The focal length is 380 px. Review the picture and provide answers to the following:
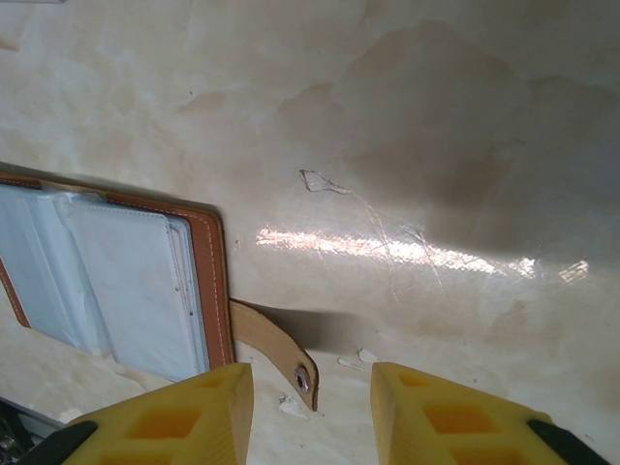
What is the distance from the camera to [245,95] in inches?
4.83

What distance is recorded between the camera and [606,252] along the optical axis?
3.98 inches

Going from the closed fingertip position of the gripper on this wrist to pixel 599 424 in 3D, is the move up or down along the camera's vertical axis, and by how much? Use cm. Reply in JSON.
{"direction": "down", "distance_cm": 2.6}

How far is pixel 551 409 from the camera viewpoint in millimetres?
128

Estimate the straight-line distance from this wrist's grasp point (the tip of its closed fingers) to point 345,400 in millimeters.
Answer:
82

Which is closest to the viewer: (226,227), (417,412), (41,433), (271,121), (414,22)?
(417,412)

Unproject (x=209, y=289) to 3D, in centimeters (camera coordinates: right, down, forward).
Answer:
(-4.2, 2.2, 16.1)

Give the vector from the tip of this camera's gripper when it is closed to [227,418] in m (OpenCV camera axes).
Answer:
(-0.016, -0.002, -0.025)

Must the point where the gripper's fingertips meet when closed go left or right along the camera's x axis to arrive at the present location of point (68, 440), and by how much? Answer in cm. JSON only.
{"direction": "left", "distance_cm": 3.8}

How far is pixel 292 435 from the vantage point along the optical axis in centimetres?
19.2

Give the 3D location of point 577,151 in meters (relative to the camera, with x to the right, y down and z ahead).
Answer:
(0.067, -0.021, 0.094)

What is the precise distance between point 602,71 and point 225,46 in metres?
0.101

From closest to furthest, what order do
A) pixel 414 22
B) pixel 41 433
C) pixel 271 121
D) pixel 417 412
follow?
pixel 417 412 → pixel 414 22 → pixel 271 121 → pixel 41 433

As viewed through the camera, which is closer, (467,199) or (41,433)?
(467,199)

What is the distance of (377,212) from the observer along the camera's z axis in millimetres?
122

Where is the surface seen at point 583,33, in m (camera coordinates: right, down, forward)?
(0.061, -0.045, 0.084)

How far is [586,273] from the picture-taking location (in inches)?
4.15

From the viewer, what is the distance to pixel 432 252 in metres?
0.121

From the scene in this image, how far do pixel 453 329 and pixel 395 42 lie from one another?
9.2cm

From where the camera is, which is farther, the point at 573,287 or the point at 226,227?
the point at 226,227

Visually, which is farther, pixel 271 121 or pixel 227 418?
pixel 271 121

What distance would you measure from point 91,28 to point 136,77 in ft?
0.076

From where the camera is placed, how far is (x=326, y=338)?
15.4 centimetres

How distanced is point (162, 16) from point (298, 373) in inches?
5.18

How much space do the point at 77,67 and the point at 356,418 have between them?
183 millimetres

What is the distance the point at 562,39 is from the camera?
86 millimetres

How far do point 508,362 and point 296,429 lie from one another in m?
0.110
